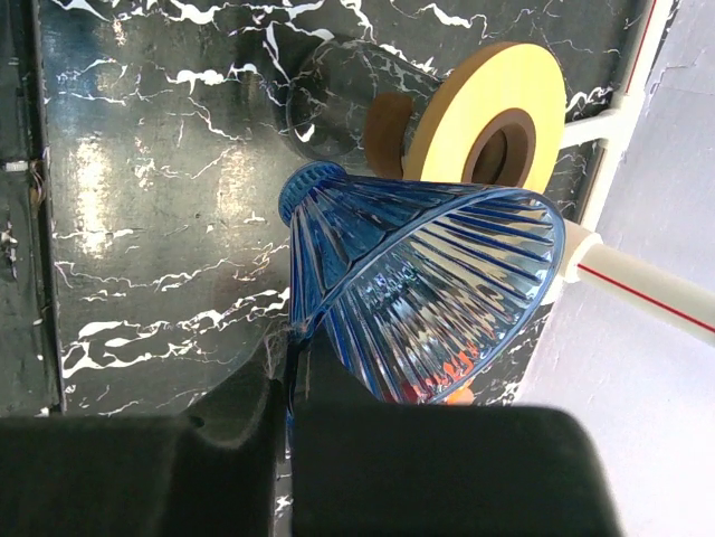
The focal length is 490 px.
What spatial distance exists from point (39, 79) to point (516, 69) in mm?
234

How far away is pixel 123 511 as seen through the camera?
28 millimetres

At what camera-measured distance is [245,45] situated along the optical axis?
0.949 ft

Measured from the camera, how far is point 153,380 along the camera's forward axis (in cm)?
35.0

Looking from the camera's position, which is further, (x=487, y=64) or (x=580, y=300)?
(x=580, y=300)

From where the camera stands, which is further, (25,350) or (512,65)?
(25,350)

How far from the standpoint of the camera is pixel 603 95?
599 millimetres

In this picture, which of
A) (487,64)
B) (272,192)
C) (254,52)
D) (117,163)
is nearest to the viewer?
(487,64)

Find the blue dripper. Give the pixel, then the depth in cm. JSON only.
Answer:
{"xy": [419, 302], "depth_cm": 18.1}

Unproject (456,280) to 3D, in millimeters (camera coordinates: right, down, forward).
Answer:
(35, 4, 176)

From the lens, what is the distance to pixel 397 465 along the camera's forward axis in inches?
1.22

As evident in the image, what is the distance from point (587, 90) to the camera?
1.864ft

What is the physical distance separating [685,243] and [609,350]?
187mm

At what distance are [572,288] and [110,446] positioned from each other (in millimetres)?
828

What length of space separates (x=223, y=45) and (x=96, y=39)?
0.234 feet

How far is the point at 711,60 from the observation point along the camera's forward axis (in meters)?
0.62

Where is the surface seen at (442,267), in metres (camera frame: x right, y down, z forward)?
(0.030, 0.000, 0.176)

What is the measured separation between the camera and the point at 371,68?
0.995 ft
